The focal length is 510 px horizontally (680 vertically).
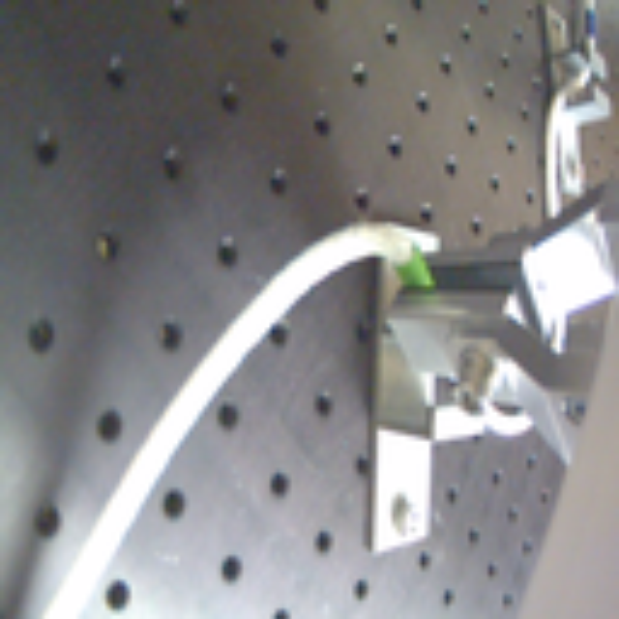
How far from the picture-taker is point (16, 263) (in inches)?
4.27

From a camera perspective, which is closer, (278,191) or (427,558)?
(278,191)

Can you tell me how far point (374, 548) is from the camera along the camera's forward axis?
0.171m

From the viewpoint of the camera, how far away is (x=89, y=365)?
11.9 cm

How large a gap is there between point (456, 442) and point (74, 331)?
0.500ft

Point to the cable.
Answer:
(244, 326)

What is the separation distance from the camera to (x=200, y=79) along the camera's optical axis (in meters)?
0.138

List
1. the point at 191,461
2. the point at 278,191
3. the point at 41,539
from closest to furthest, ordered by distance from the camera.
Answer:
the point at 41,539
the point at 191,461
the point at 278,191

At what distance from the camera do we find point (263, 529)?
0.148m

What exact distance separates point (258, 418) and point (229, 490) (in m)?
0.018

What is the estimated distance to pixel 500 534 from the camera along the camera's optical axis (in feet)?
0.743

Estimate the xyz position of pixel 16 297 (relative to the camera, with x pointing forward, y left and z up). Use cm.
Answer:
(10.8, 6.8, 0.3)

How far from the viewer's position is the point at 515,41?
0.808 feet

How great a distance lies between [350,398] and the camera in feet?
0.556

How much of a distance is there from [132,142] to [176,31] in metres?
0.028

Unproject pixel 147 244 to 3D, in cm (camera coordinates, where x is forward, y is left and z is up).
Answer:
(12.9, 4.1, 1.3)

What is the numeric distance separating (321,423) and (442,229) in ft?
0.266

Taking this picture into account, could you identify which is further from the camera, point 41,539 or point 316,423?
point 316,423
